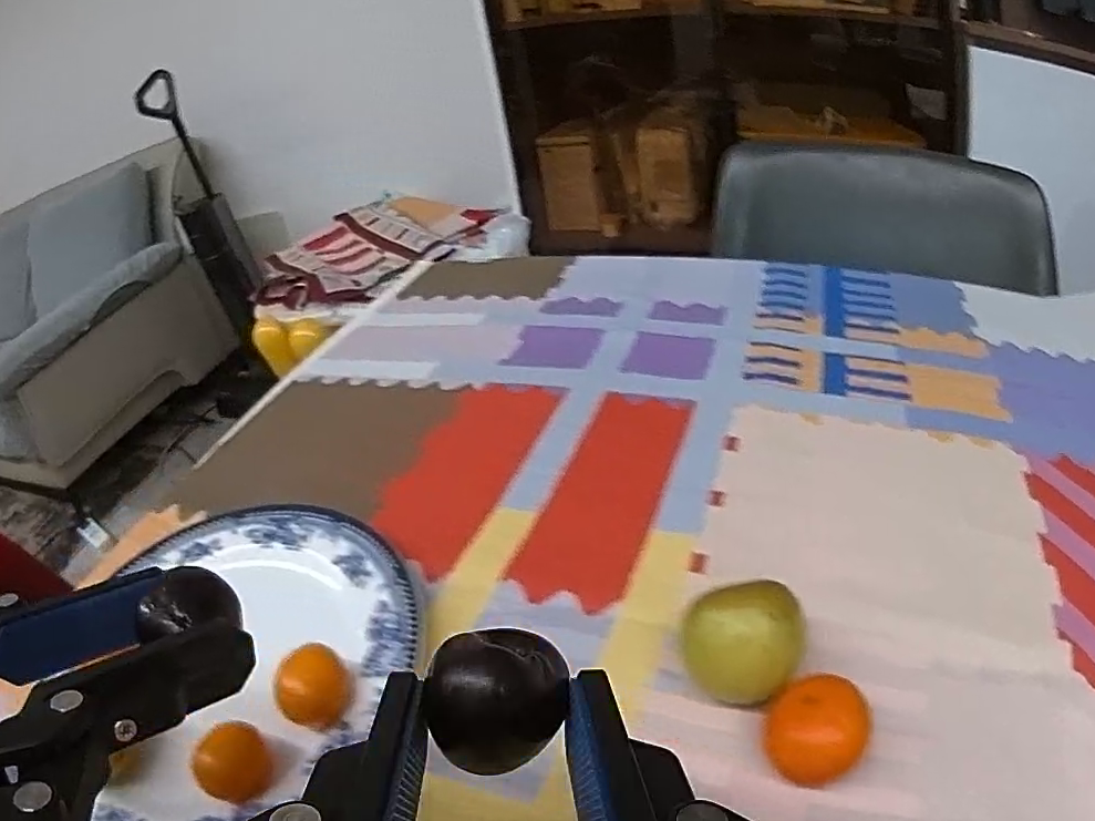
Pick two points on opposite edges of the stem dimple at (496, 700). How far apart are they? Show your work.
Real size ≈ 2.7 cm
Endpoints: (496, 629), (496, 775)
Size in the image = 775 − 629 = 146 px
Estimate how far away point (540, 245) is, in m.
1.34
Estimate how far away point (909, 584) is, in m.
0.28
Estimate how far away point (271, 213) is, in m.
1.89
